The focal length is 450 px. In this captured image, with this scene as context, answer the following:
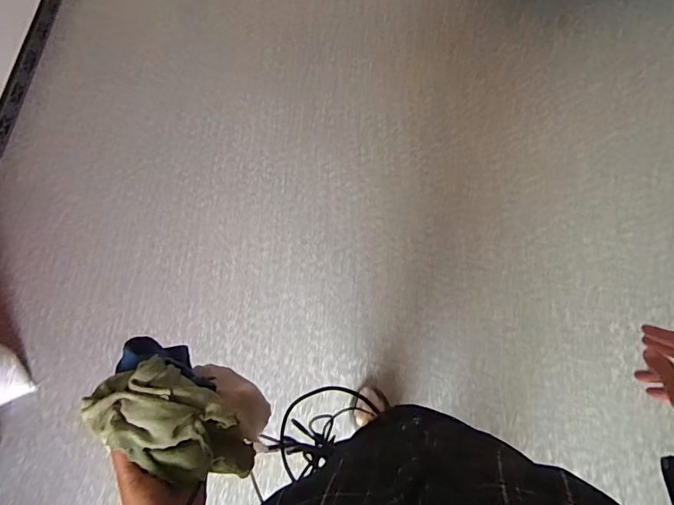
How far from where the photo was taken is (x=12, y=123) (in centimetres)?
204.9

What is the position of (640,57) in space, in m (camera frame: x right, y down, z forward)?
(1.062, -0.684, 1.580)

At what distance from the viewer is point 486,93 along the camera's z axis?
5.455ft

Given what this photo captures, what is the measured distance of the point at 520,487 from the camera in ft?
1.079

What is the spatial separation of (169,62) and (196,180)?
28.62 inches

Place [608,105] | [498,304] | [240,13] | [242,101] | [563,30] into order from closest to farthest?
[498,304] → [608,105] → [563,30] → [242,101] → [240,13]

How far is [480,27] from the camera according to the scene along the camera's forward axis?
1.763m

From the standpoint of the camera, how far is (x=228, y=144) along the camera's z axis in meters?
1.846

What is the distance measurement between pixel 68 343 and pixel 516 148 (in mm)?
1720

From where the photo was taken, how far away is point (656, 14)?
1641 millimetres

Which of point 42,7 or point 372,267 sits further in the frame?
point 42,7

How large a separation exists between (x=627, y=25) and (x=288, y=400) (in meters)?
1.789

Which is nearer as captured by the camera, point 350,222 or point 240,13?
point 350,222

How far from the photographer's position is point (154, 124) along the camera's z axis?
1979 millimetres

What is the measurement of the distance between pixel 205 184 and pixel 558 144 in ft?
4.256

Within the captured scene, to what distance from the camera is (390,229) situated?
155.4cm

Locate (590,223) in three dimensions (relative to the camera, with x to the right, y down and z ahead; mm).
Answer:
(795, -90, 1422)

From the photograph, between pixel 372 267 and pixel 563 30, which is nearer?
pixel 372 267

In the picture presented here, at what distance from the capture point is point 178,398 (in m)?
0.438

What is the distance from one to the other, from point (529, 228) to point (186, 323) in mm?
1199

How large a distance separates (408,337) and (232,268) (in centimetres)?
66.7

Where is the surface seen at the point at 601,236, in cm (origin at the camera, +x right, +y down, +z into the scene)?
(81.9, -4.9, 140.6)

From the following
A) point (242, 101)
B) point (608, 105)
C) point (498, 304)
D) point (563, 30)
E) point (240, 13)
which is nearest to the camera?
point (498, 304)
